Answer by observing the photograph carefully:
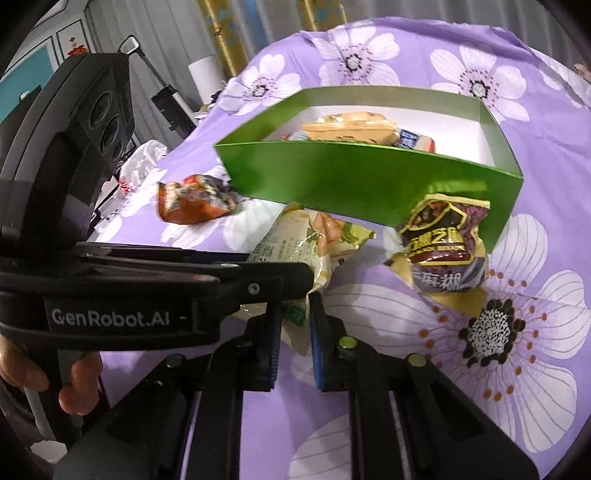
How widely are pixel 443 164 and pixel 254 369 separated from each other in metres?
0.140

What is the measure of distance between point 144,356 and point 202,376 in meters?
0.135

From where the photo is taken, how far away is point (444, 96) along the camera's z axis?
20.0 centimetres

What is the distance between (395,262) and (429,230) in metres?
0.033

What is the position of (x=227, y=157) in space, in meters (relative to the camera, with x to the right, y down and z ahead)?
(-0.071, -0.087, 0.215)

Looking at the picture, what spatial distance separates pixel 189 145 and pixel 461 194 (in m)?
0.544

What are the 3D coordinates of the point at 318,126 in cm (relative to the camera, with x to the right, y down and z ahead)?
(2.0, -10.5, 18.8)

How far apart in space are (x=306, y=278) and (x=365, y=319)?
52mm

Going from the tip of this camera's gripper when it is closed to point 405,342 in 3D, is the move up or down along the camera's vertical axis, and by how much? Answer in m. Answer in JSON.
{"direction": "down", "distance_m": 0.023}

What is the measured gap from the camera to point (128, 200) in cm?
36.1

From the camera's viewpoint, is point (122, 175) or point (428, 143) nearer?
point (428, 143)

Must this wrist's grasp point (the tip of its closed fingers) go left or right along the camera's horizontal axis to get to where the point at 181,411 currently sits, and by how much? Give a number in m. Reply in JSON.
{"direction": "left", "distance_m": 0.035}

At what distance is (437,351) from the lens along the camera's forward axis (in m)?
0.101

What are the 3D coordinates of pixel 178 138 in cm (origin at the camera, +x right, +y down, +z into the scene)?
(-97.3, -85.1, 155.2)

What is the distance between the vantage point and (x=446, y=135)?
238mm

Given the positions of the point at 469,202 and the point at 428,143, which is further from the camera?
the point at 428,143

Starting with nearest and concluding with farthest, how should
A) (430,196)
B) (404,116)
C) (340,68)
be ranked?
(430,196)
(404,116)
(340,68)

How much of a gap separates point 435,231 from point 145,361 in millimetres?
226

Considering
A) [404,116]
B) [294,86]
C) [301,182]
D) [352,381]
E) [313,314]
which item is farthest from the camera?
[294,86]

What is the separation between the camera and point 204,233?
0.232m

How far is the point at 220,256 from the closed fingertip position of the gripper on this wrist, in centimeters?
5.5

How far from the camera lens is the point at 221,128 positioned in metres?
0.464

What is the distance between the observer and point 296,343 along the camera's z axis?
125 mm

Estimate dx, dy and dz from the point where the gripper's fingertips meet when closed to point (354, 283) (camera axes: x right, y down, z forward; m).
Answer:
(0.038, -0.008, 0.020)

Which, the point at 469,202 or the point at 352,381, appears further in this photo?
the point at 469,202

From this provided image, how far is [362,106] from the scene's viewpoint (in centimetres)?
27.9

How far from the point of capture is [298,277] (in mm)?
108
